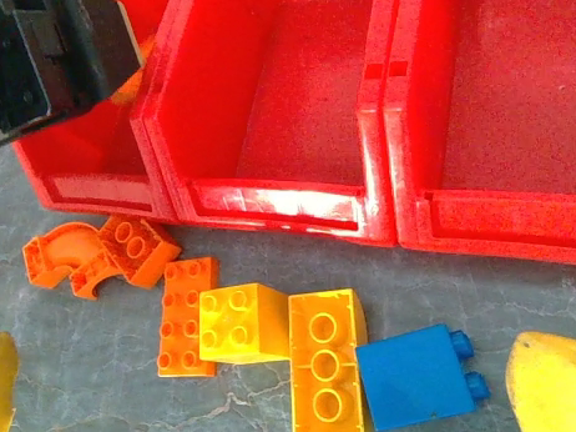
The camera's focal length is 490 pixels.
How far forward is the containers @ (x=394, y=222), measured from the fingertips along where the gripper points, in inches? ~4.3 inches
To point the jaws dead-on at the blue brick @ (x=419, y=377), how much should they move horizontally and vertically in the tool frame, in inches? 2.4 inches right / 3.1 inches down
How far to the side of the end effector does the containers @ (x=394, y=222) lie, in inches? 2.2 inches right
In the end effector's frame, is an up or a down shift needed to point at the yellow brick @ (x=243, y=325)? down
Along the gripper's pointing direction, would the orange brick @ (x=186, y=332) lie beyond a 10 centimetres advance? yes
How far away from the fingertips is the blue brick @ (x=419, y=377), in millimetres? ~119 millimetres
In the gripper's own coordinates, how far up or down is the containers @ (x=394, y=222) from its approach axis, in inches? 1.5 inches down
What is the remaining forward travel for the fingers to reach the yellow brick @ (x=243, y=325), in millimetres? ~100 millimetres
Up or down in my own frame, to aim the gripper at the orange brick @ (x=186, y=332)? down
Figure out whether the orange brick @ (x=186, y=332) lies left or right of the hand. left
